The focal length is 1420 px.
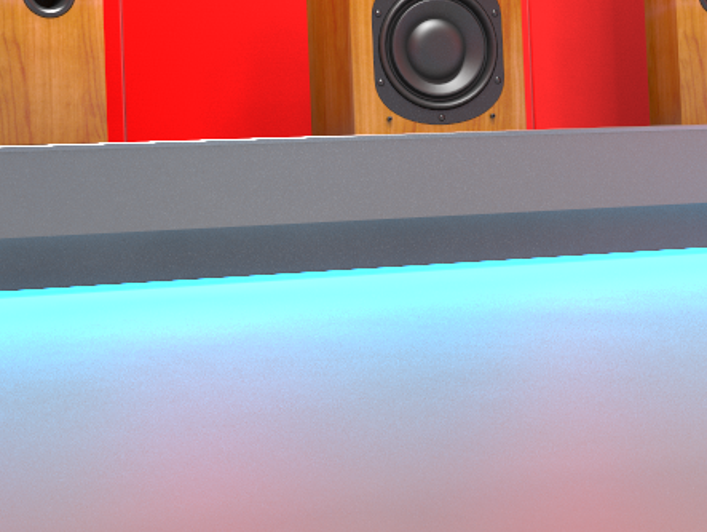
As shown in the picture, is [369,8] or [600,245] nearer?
[369,8]

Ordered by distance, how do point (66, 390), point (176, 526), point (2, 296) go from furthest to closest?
point (2, 296) > point (66, 390) > point (176, 526)

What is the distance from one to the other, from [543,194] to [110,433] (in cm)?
174

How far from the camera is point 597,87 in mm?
3523

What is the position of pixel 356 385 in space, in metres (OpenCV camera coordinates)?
(0.00, 0.10, 1.18)

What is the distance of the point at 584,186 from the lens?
2.67 metres

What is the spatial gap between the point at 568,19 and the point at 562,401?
258cm

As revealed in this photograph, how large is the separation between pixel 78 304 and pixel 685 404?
1362 mm

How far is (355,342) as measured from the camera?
4.92 ft

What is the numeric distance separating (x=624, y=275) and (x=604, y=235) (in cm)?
64

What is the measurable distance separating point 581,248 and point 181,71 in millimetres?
1020

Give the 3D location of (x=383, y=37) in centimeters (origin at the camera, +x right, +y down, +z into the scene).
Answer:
(6, -44, 272)

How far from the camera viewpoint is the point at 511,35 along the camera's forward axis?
2804 mm

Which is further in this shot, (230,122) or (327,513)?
(230,122)

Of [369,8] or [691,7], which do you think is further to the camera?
[691,7]

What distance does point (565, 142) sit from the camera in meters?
2.65

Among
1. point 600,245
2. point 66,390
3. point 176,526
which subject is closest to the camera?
point 176,526

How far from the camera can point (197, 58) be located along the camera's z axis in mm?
3252

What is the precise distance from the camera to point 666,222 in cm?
294

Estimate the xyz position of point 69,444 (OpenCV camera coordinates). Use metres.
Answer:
(-0.19, 0.12, 0.97)

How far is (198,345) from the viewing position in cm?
154

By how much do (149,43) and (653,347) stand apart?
6.92ft

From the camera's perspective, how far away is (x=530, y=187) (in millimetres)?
2639
